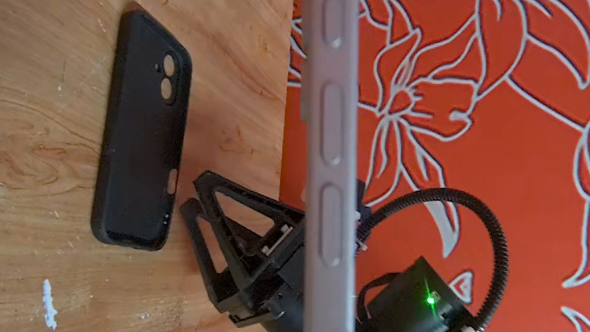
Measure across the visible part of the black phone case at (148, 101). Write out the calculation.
True size ≈ 15.4 cm
Endpoints: (127, 246), (160, 24)
Size in the image = √((160 - 127)² + (246 - 24)²) = 224 px
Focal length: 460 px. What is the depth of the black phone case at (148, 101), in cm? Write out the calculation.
Distance = focal length × true size / size in the image = 460 × 15.4 / 224 = 31.6 cm
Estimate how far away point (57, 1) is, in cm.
25.8
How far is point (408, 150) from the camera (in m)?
0.671
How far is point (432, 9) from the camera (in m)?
0.672
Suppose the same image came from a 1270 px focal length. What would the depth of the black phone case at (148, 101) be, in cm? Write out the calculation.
Distance = focal length × true size / size in the image = 1270 × 15.4 / 224 = 87.3 cm
